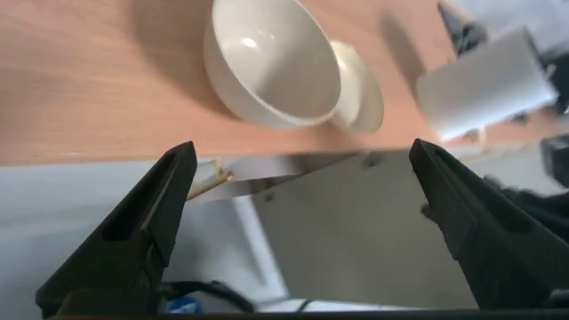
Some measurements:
Which one is less deep in the scene, pixel column 250, row 203 or pixel column 177, row 71?
[a] pixel column 250, row 203 [b] pixel column 177, row 71
Answer: [b]
What's the depth to pixel column 68, row 77?
[a] 15.3 inches [b] 7.4 inches
Answer: [b]
From the camera, how far is pixel column 263, row 280?
[a] 47.7 inches [b] 68.4 inches
Answer: [a]
Which of pixel column 452, row 116 and pixel column 321, row 19 is at the greater distance from the camera?
[a] pixel column 452, row 116 [b] pixel column 321, row 19
Answer: [a]
Is the separation between pixel column 13, row 261 and the camera under 21 inches?
[a] No [b] Yes
Answer: [a]
